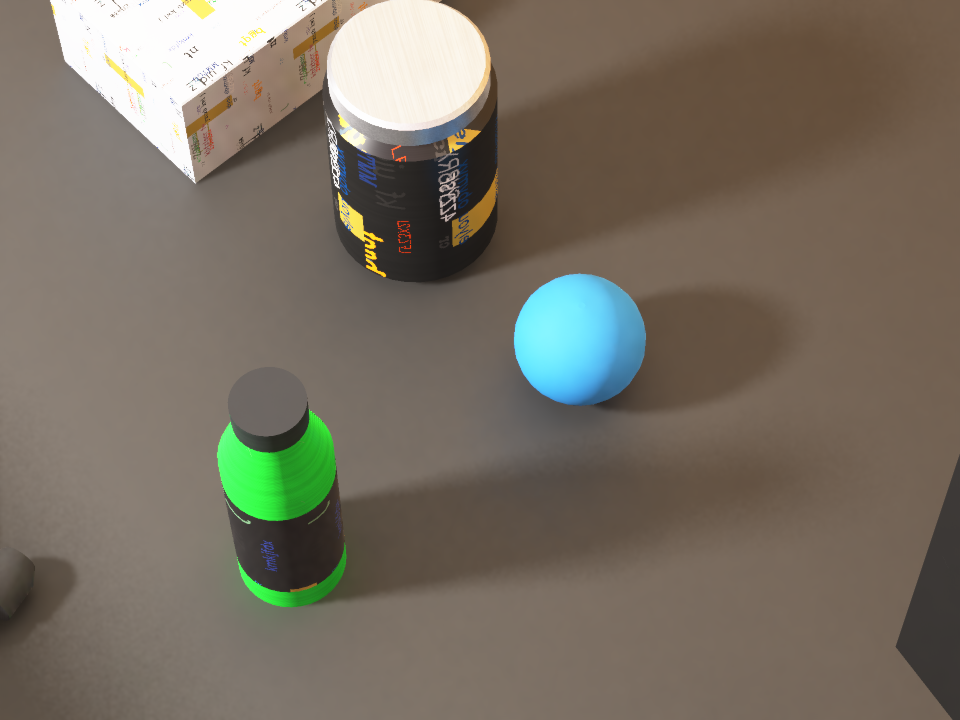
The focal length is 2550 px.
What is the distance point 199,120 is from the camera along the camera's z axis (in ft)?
3.743

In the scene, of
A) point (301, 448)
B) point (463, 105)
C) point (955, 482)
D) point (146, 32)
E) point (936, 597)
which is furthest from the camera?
point (146, 32)

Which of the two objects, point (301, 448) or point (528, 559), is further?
point (528, 559)

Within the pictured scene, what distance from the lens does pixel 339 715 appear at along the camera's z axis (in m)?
1.044

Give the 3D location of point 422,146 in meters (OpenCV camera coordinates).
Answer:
(-0.024, -0.088, 1.057)

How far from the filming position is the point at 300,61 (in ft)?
3.838

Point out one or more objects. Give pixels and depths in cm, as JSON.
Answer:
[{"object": "bottle", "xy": [281, 490], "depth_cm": 98.2}]

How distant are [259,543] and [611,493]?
16.3cm

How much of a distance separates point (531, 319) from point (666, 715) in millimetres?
176

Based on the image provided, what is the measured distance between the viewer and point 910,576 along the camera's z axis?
107.3 cm

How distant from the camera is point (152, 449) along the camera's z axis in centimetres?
110.6

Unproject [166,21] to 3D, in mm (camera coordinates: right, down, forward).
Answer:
(-141, -152, 1145)

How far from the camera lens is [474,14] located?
4.014 feet

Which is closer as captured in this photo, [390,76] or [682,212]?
[390,76]

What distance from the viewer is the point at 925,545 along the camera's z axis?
108.1 cm

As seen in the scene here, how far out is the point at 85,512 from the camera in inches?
42.94

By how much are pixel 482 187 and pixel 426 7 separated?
83 millimetres

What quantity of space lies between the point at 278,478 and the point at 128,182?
0.821 ft
